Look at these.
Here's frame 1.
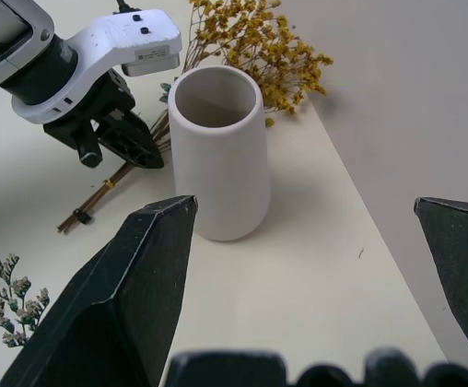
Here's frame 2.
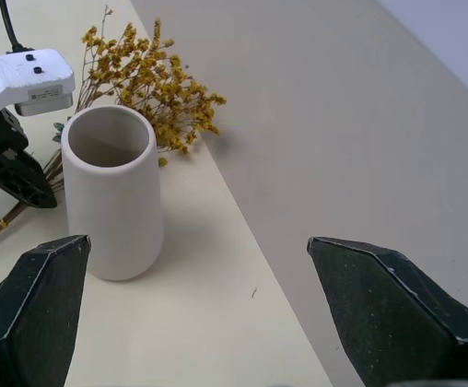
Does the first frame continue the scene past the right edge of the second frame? No.
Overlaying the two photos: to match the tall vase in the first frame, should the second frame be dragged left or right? Right.
